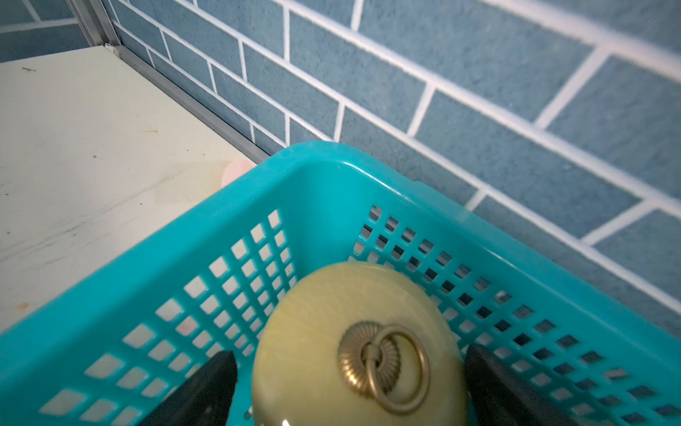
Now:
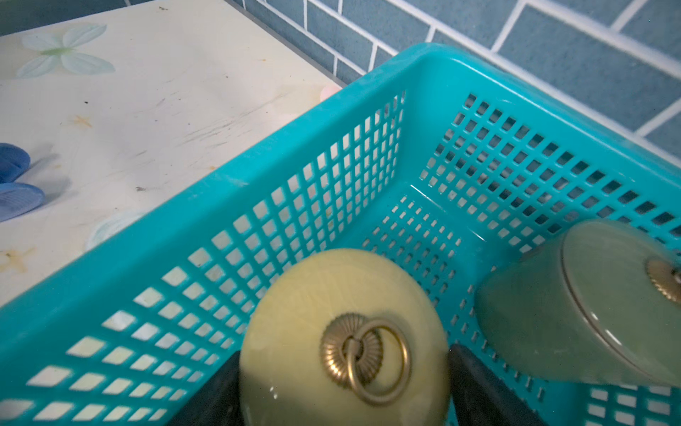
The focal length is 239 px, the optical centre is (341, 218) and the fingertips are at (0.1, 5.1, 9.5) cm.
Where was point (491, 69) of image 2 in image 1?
[387, 172]
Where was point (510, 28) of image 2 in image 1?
[424, 113]
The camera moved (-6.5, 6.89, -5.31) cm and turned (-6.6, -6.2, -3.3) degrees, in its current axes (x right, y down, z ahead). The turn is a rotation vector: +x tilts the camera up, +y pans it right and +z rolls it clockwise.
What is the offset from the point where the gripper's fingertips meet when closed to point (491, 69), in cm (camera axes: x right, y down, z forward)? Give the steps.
In image 1: (387, 172)
Lens distortion: small, but non-square pixels can throw off triangulation
Depth ≈ 16.9 cm
Right of the camera ≈ 10.6 cm
Down from the camera ≈ -9.9 cm
Offset = (right, down, depth) - fingertips = (10.6, -9.9, 16.9) - (0.1, 5.1, 9.5) = (10.5, -15.0, 7.4) cm
Between the fingers? no
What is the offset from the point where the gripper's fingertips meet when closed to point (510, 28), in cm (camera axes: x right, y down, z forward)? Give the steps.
In image 1: (424, 113)
Lens distortion: small, but non-square pixels can throw off triangulation
Depth ≈ 20.2 cm
Right of the camera ≈ 14.3 cm
Down from the camera ≈ -15.1 cm
Offset = (right, down, depth) - fingertips = (14.3, -15.1, 20.2) - (0.1, 5.1, 9.5) = (14.2, -20.2, 10.7) cm
Between the fingers? no
